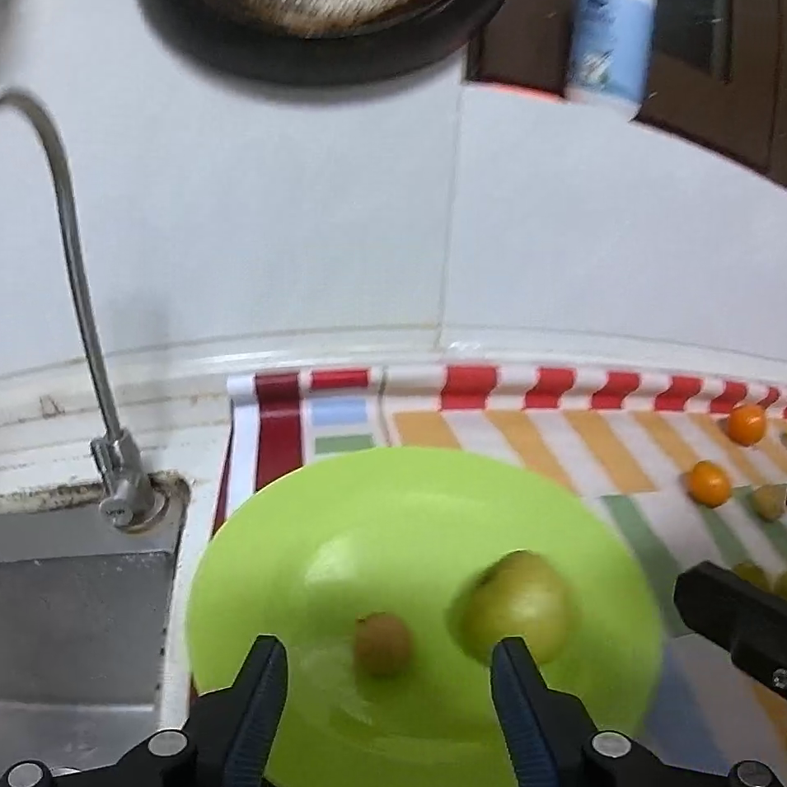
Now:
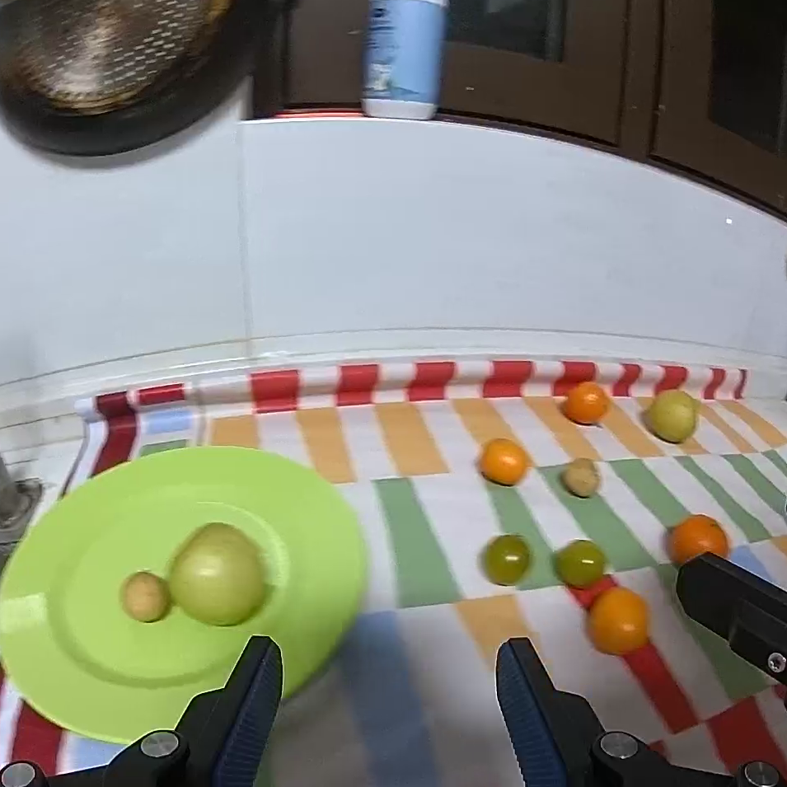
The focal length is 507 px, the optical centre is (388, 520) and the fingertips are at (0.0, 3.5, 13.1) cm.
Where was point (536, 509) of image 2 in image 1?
[741, 533]
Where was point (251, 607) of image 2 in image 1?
[555, 650]
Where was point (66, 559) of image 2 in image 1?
[273, 583]
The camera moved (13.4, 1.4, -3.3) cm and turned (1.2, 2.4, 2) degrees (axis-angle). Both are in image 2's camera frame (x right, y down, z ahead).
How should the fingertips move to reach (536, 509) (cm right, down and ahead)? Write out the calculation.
Same point in image 1: (741, 533)
Lens distortion: too large to triangulate
Depth ≈ 33.9 cm
Right of the camera ≈ 10.2 cm
Down from the camera ≈ -0.7 cm
Offset = (right, down, depth) - fingertips = (10.2, -0.7, 33.9) - (0.0, 3.5, 13.1) = (10.2, -4.2, 20.8) cm
Between the fingers? no
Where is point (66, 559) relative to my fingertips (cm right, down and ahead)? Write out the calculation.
Same point in image 1: (273, 583)
Lens distortion: too large to triangulate
Depth ≈ 26.6 cm
Right of the camera ≈ -19.9 cm
Down from the camera ≈ 2.4 cm
Offset = (right, down, depth) - fingertips = (-19.9, 2.4, 26.6) - (0.0, 3.5, 13.1) = (-19.9, -1.1, 13.5) cm
Between the fingers? no
